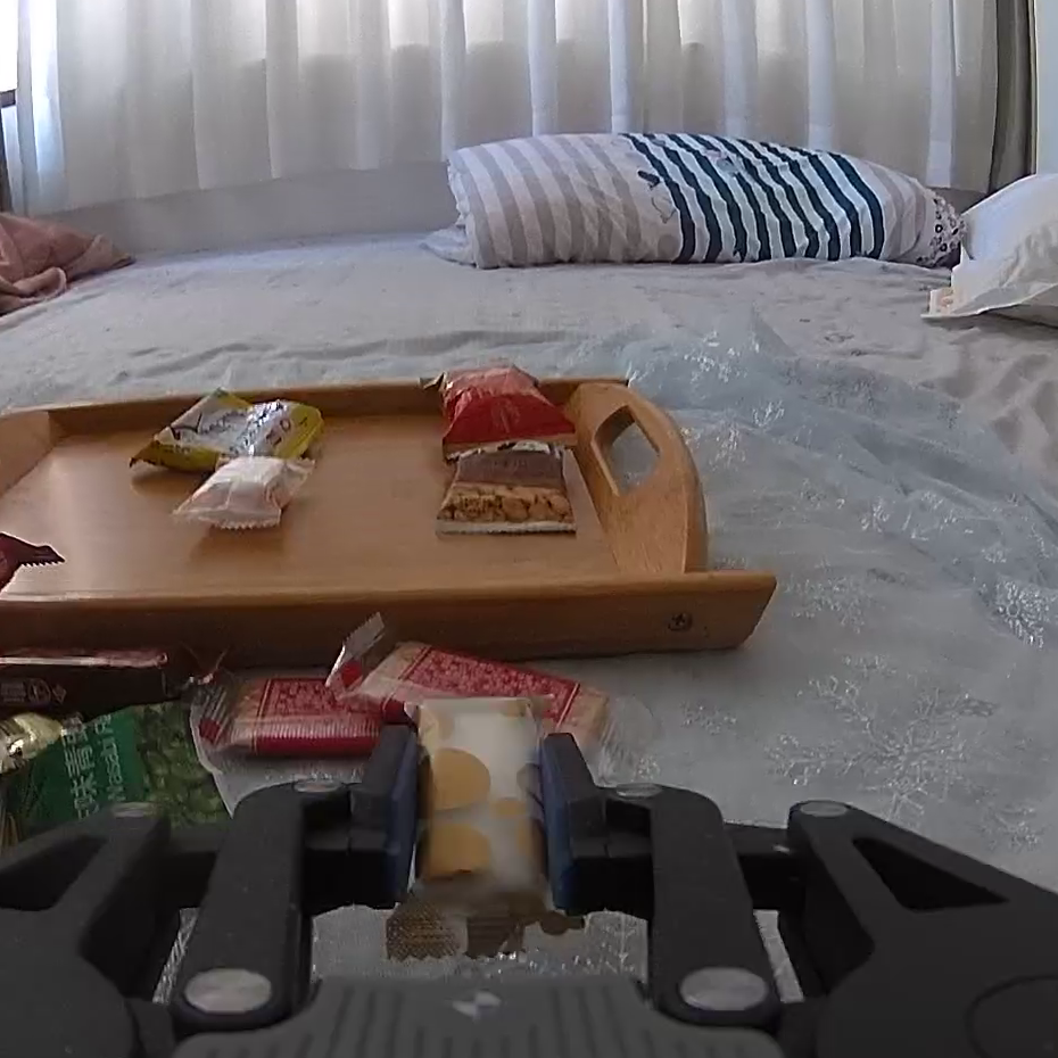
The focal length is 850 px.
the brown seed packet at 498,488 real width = 5 cm
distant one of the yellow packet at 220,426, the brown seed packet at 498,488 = The yellow packet
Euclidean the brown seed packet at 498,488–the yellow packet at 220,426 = 17 cm
